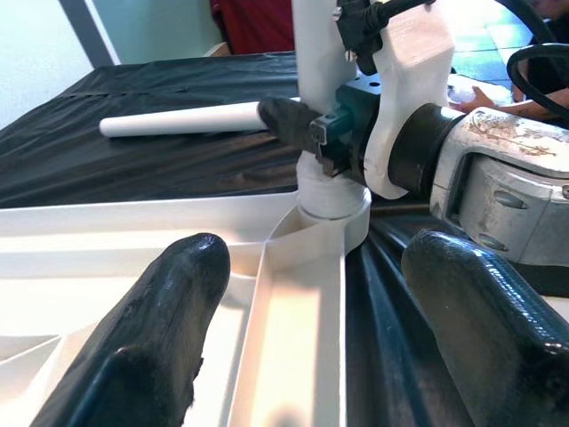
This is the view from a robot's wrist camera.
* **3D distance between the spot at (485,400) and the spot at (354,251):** 19.9 cm
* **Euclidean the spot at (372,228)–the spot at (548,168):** 14.6 cm
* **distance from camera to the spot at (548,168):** 14.2 cm
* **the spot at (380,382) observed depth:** 18.8 cm
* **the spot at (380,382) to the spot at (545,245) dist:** 10.3 cm
